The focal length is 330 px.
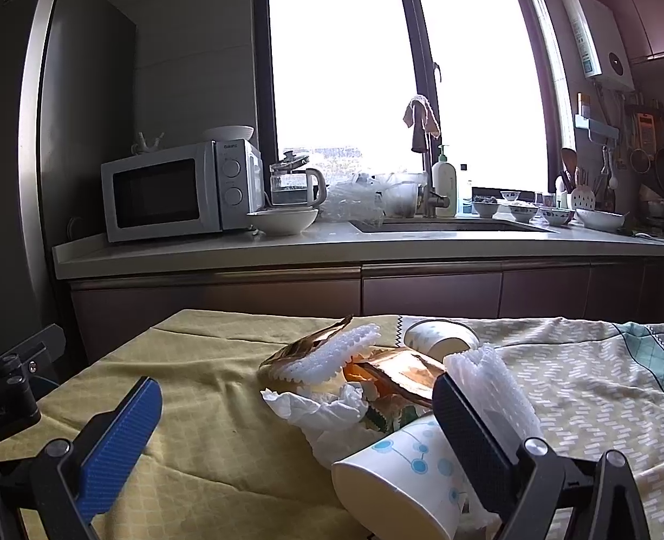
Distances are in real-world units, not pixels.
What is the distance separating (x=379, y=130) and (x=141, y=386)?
1355 mm

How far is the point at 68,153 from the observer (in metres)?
0.670

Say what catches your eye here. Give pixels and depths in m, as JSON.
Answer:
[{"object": "tipped paper cup", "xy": [407, 486], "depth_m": 0.136}, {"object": "yellow cloth", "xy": [206, 459], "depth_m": 0.211}]

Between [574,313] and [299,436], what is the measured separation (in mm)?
862

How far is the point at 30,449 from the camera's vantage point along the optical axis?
16.9 cm

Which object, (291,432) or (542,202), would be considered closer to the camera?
(291,432)

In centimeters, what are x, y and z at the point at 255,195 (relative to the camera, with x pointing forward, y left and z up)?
(92.6, 21.8, 21.7)

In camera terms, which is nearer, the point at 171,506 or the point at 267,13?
the point at 171,506

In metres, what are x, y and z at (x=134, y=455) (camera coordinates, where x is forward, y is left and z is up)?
(0.078, 0.060, -0.058)

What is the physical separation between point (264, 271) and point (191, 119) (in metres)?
0.798

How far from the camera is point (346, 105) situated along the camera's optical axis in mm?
1247

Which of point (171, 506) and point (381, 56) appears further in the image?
point (381, 56)

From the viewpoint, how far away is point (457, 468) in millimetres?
155

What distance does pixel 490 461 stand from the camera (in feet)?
0.230

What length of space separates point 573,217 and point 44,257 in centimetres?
178.3

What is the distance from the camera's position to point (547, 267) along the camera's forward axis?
710mm

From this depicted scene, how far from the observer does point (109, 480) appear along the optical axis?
0.062 m

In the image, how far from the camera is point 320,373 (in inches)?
9.72
